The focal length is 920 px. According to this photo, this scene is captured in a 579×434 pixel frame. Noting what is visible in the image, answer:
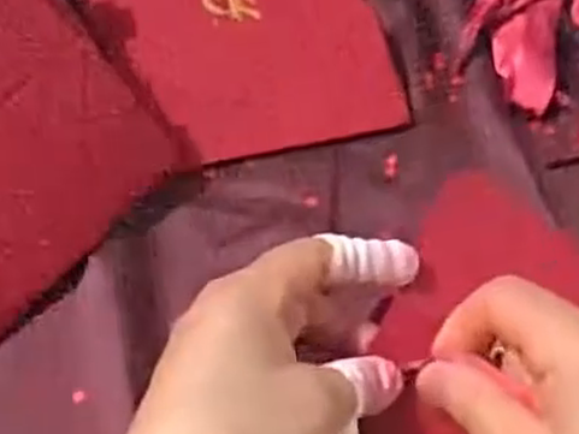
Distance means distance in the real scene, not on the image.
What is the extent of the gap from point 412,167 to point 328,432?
193 mm

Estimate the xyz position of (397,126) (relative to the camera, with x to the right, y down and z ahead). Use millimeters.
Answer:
(55, -46, 469)

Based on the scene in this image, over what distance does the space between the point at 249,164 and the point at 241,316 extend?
16.5cm

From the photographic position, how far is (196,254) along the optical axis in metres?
0.422

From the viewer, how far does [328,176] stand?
453mm

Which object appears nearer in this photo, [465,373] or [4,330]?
[465,373]

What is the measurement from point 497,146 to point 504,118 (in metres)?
0.017

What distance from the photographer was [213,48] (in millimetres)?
476

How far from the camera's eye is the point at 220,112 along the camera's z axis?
1.513ft

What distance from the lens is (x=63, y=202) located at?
0.402 meters

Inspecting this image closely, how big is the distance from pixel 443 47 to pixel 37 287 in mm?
243

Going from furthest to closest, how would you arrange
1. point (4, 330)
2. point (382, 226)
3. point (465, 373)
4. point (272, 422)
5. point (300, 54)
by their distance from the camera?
point (300, 54) > point (382, 226) > point (4, 330) > point (465, 373) > point (272, 422)

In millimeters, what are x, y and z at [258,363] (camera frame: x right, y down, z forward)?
(-10, 47, 291)

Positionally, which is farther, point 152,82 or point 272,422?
point 152,82

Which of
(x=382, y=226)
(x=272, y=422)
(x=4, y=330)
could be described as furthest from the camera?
(x=382, y=226)

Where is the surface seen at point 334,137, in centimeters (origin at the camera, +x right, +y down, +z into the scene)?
(2.2, -4.0, 46.4)

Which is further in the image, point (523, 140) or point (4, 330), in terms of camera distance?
point (523, 140)

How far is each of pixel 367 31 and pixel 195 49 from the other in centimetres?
9.2

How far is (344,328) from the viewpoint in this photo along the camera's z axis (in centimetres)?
34.3

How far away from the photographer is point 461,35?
487 mm

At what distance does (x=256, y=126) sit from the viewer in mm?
461

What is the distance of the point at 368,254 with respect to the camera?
343 mm

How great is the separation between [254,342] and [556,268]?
0.633 ft
